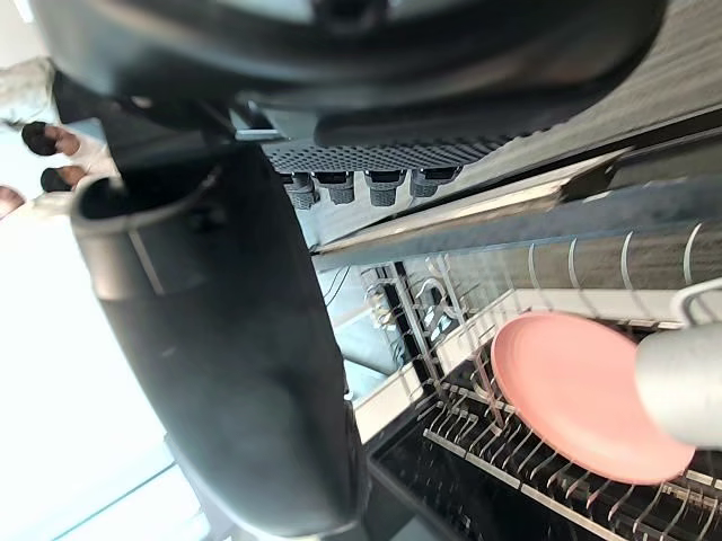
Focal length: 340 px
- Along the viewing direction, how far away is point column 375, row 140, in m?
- 0.061 m, roughly.
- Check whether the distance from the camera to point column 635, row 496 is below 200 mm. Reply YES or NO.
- NO
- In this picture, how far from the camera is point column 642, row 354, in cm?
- Somewhere near 25.8 cm.
